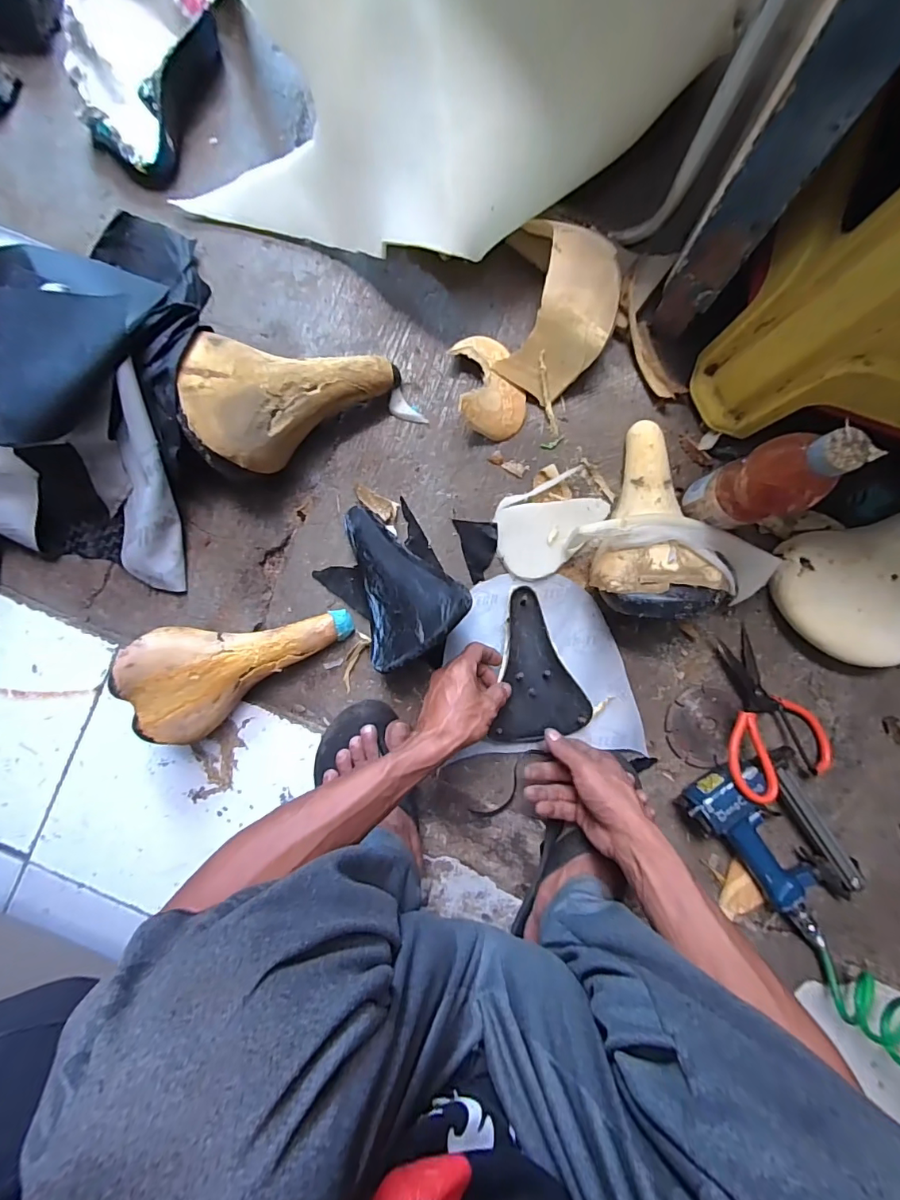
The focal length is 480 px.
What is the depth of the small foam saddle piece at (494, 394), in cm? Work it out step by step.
Edge pixels: (465, 338), (505, 441)
Actual size ≈ 13.0 cm
Size in pixels = √((505 - 465)² + (441 - 338)²) = 110 px
Depth = focal length × actual size / size in pixels = 480 × 13.0 / 110 = 56.7 cm
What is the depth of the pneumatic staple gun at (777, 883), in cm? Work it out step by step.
Edge pixels: (676, 797), (824, 945)
Actual size ≈ 24.5 cm
Size in pixels = √((824 - 676)² + (945 - 797)²) = 209 px
Depth = focal length × actual size / size in pixels = 480 × 24.5 / 209 = 56.3 cm
